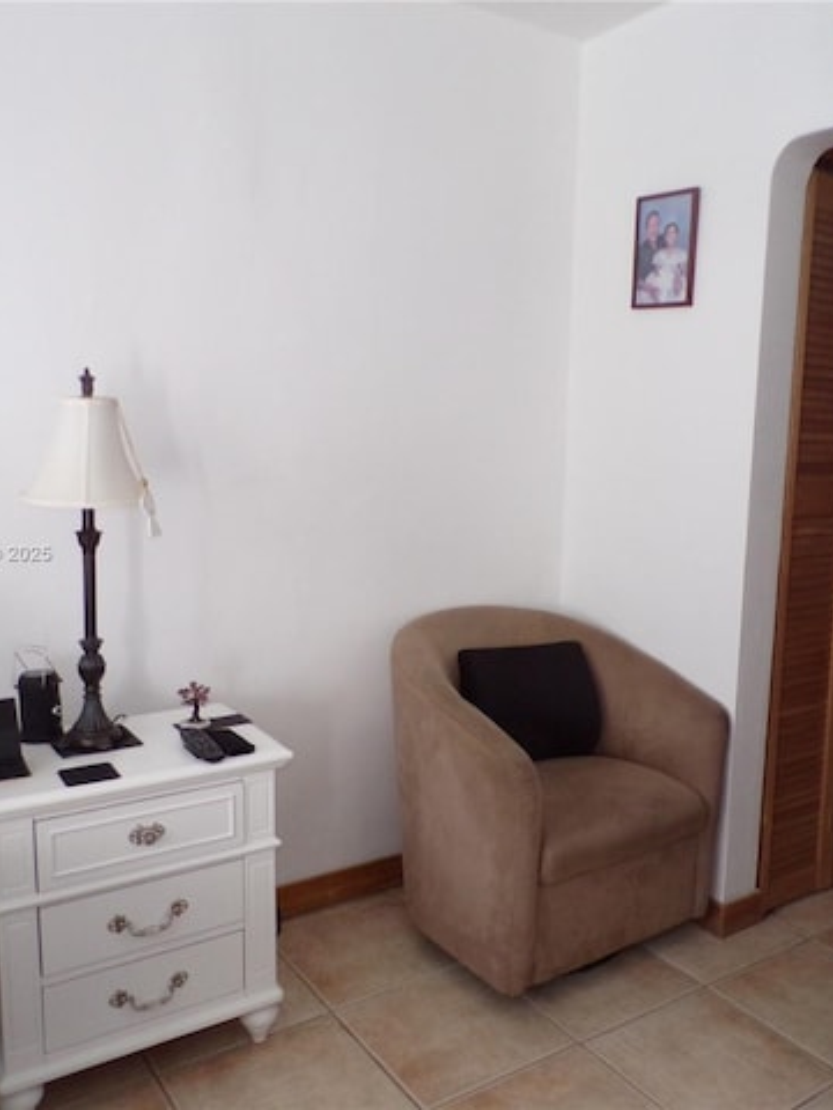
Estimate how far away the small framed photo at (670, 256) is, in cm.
261.9
